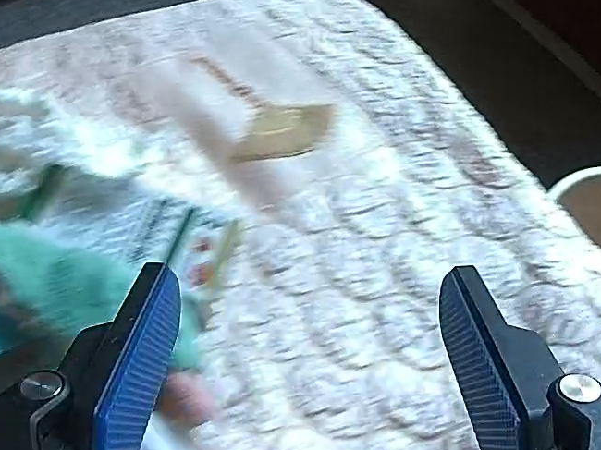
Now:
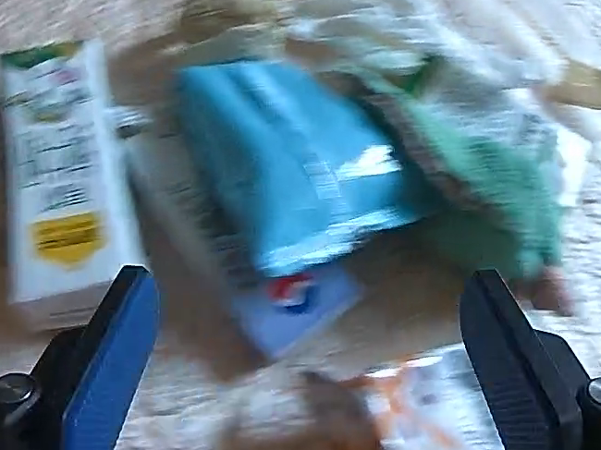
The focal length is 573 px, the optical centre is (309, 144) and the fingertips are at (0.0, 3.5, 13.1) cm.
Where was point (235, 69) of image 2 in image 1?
out of view
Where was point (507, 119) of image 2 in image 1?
[135, 212]
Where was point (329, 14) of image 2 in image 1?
out of view
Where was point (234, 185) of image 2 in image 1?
out of view
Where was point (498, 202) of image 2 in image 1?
[59, 327]
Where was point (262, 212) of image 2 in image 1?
out of view
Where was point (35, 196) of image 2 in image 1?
out of view
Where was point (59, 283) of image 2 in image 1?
out of view
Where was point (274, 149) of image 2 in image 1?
out of view
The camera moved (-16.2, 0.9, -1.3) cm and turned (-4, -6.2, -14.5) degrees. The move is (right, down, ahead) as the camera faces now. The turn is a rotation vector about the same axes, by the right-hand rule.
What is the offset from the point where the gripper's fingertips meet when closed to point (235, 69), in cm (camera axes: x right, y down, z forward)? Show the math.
Match in image 1: out of view, so can't triangulate
Estimated depth ≈ 24.7 cm
Right of the camera = (x - centre x) × depth / focal length = (235 - 309) × 24.7 / 573 = -3.2 cm
Down from the camera = (y - centre y) × depth / focal length = (69 - 144) × 24.7 / 573 = -3.2 cm
Offset = (right, down, depth) - fingertips = (-3.2, -3.2, 24.7) - (0.0, 3.5, 13.1) = (-3.2, -6.7, 11.6) cm
Between the fingers? no
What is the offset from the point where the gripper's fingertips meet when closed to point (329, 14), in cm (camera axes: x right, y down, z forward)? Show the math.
Match in image 1: out of view, so can't triangulate
Estimated depth ≈ 32.3 cm
Right of the camera ≈ 1.2 cm
Down from the camera ≈ -7.5 cm
Offset = (right, down, depth) - fingertips = (1.2, -7.5, 32.3) - (0.0, 3.5, 13.1) = (1.2, -11.0, 19.2) cm
Between the fingers? no
